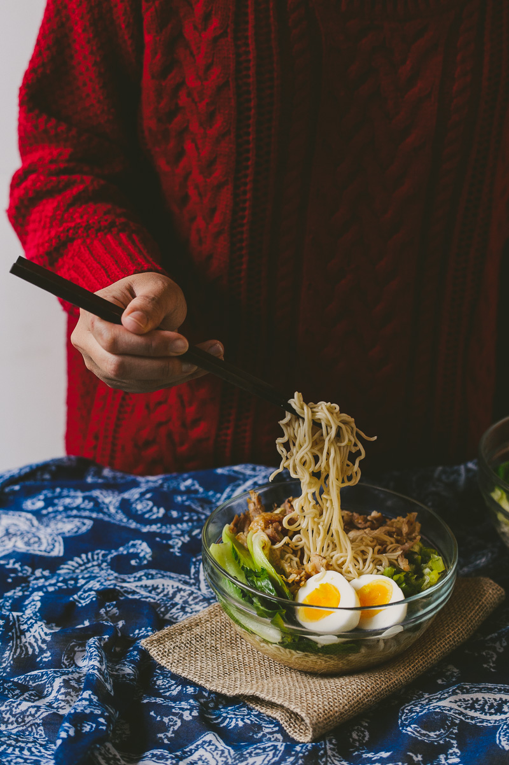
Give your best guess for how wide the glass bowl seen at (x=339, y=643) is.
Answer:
My estimate is 16.1 centimetres.
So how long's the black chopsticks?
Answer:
It's about 21.4 centimetres long.
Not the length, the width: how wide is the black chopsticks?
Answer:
Approximately 0.9 centimetres.
